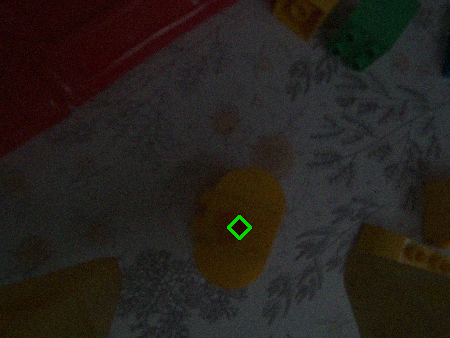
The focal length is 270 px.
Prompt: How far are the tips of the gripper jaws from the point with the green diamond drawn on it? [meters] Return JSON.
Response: {"value_m": 0.046}

